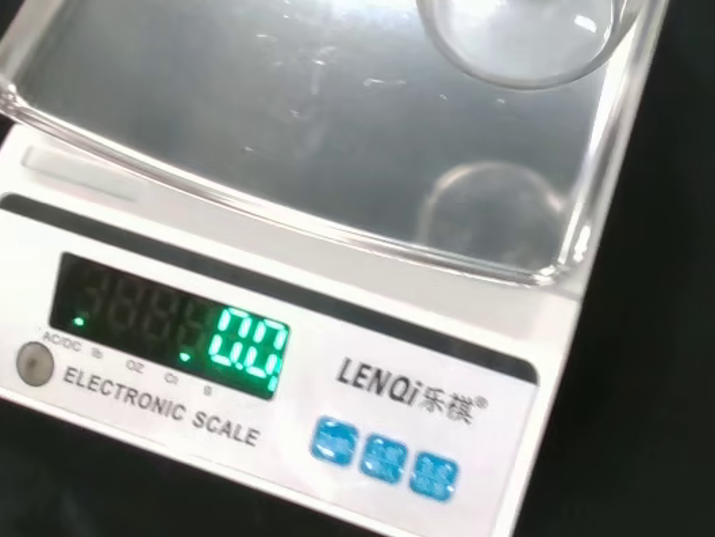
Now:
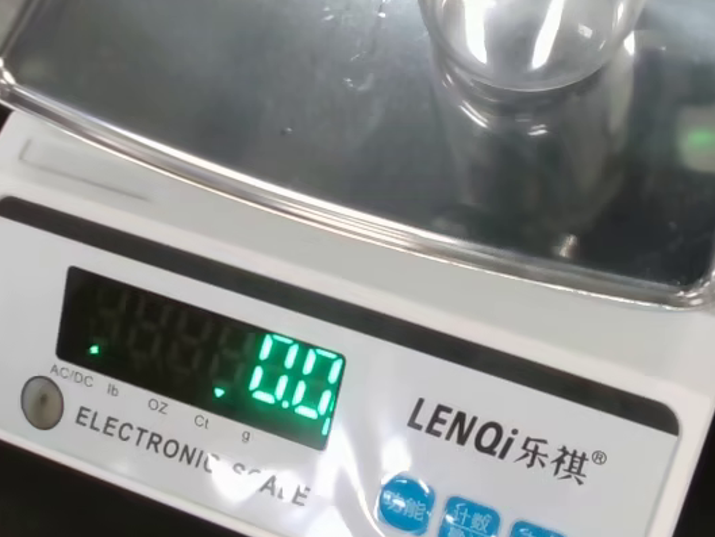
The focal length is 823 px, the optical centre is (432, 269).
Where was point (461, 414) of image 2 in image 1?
[379, 370]
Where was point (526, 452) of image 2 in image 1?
[427, 399]
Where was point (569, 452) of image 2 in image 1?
[460, 399]
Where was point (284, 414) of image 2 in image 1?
[238, 374]
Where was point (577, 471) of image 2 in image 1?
[466, 413]
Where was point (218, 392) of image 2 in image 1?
[183, 356]
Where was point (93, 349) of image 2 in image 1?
[78, 320]
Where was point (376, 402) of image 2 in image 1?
[312, 362]
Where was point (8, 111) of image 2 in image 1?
[12, 123]
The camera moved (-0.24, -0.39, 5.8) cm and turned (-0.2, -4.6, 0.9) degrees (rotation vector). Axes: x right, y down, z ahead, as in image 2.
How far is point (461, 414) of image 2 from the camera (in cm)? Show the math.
Same point in image 1: (379, 370)
Lens distortion: small
Without the rotation = (379, 370) rotated by (0.2, 4.6, -0.9) degrees = (447, 367)
Parallax in y = 367 - 414 = -47 px
Pixels from centre = 367 - 269 = 98 px
Depth = (focal length × move down - pixels from centre × move ahead) / parallax = (823 × (-0.39) - 98 × 5.8) / (-47) = (-320.97 - 568.4) / (-47) = -889.37 / (-47) = 18.9 cm
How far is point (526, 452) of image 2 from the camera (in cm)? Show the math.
Same point in image 1: (427, 399)
Lens distortion: small
Without the rotation = (427, 399) rotated by (0.2, 4.6, -0.9) degrees = (495, 396)
Parallax in y = 396 - 452 = -56 px
Pixels from centre = 396 - 269 = 127 px
Depth = (focal length × move down - pixels from centre × move ahead) / parallax = (823 × (-0.39) - 127 × 5.8) / (-56) = (-320.97 - 736.6) / (-56) = -1057.57 / (-56) = 18.9 cm
